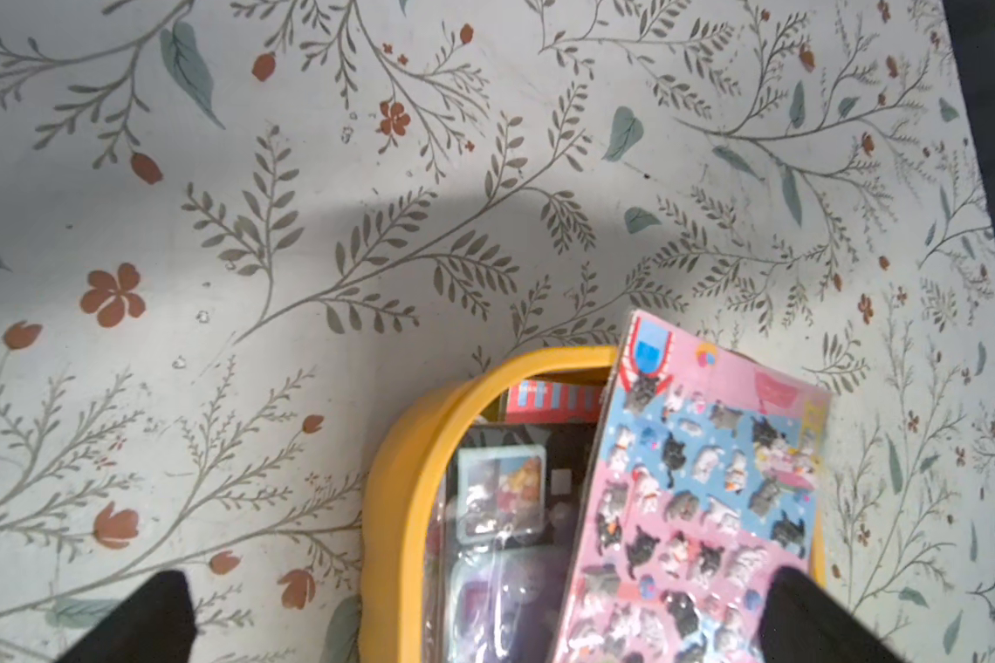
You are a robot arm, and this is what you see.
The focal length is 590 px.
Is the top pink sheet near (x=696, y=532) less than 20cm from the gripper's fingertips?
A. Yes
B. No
A
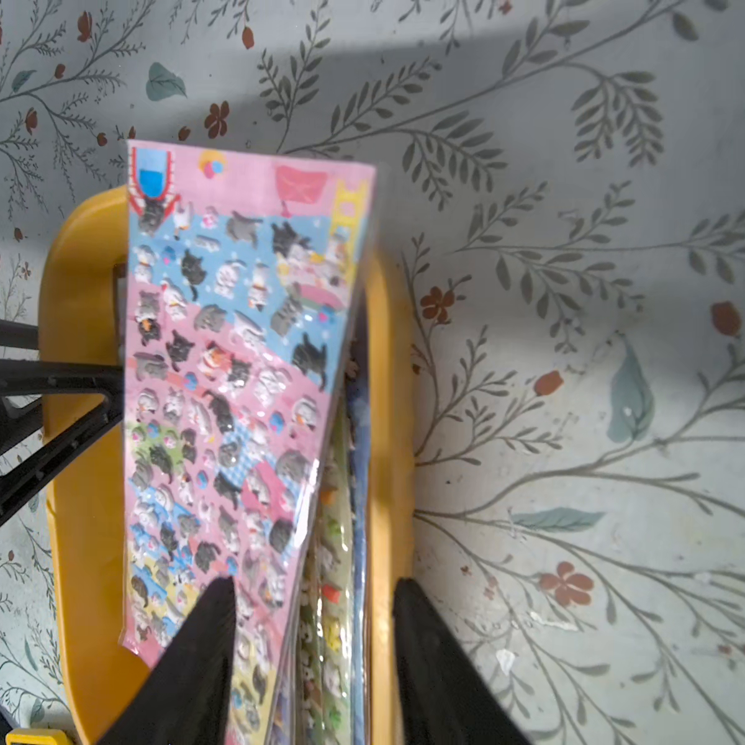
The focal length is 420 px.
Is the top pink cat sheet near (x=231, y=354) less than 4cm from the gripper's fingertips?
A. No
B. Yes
A
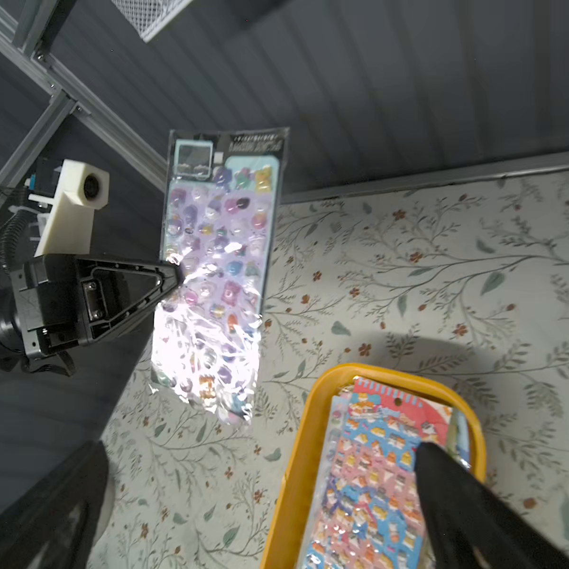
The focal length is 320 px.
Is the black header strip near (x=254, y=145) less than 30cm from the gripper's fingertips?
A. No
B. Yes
B
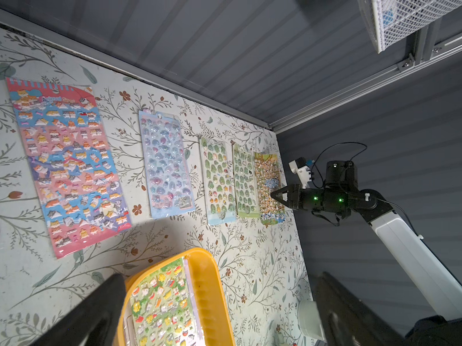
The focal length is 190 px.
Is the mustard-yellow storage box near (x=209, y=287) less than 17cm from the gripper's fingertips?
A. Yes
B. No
B
